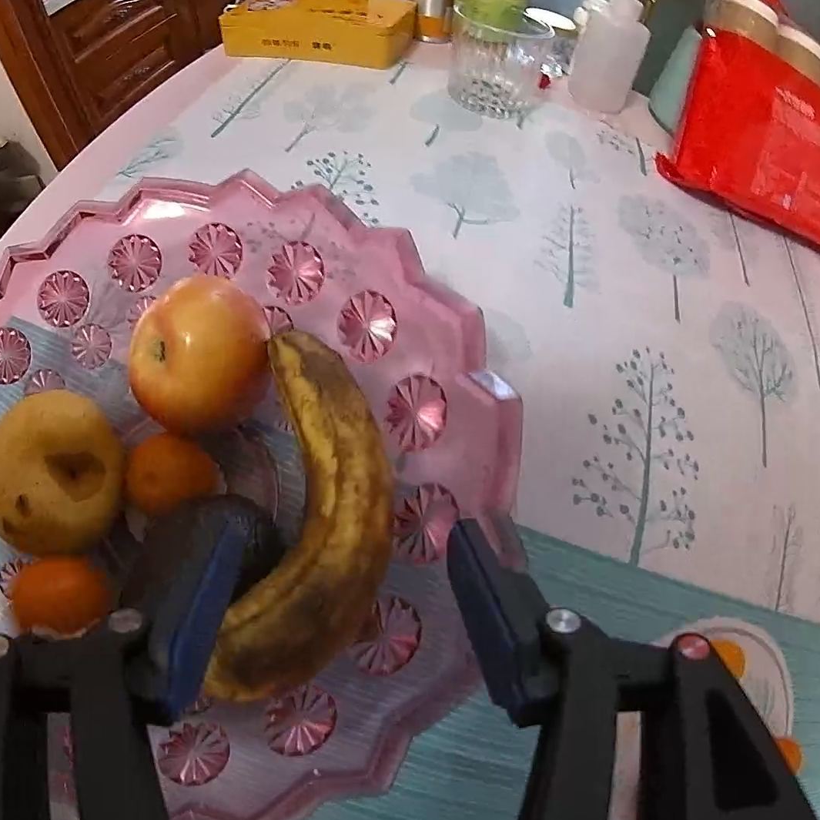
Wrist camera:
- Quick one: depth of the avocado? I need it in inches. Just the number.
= 6.2
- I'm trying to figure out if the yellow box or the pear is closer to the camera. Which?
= pear
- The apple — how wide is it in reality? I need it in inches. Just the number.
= 2.5
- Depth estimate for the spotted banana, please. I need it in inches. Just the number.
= 5.9
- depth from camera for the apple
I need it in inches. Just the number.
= 6.5
